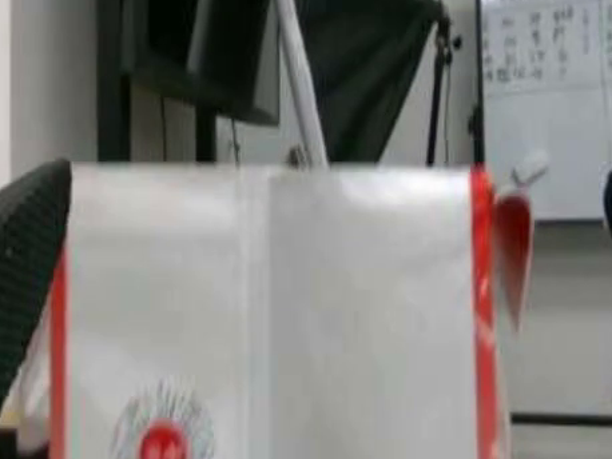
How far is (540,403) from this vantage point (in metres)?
2.936

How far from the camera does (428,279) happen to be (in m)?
0.255

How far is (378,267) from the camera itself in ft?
0.852

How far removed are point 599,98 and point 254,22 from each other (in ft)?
5.433

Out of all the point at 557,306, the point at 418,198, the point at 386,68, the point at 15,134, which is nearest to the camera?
the point at 418,198

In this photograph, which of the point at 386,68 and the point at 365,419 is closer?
the point at 365,419

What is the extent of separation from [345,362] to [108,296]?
10.5cm

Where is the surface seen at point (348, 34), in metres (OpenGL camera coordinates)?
(0.087, 0.310, -1.360)

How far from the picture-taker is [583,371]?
290.4 cm

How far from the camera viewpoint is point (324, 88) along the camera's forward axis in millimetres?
1334

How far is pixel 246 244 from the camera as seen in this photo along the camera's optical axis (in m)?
0.277

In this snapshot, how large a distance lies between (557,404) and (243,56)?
220.8 cm

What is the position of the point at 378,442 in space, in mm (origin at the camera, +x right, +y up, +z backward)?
(28, -63, -264)

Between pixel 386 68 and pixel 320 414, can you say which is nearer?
pixel 320 414

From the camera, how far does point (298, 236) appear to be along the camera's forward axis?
0.883ft

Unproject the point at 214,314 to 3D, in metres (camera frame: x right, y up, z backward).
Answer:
(-0.040, -0.027, -0.281)

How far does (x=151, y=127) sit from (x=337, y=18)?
1.428ft

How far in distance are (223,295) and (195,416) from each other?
0.136 ft

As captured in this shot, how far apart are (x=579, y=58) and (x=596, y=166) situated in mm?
316

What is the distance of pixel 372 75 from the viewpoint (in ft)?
4.555

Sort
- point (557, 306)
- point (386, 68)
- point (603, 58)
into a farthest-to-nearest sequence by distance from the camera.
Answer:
point (557, 306) → point (603, 58) → point (386, 68)

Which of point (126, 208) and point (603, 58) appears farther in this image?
point (603, 58)

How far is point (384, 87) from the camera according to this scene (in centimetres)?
140.1
